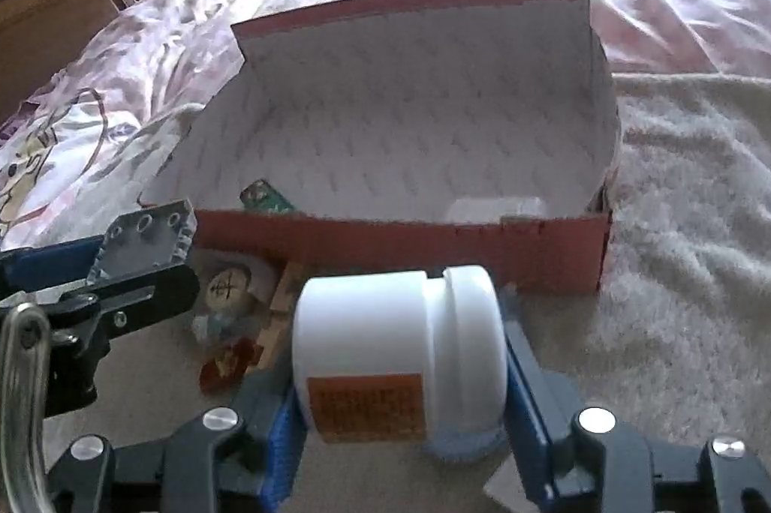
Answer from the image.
(1) open gripper how much for the white jar located at (394, 355)?
Solution: 4.2 cm.
(2) At what distance from the camera does the white jar located at (394, 355) appear?
Solution: 8.7 cm.
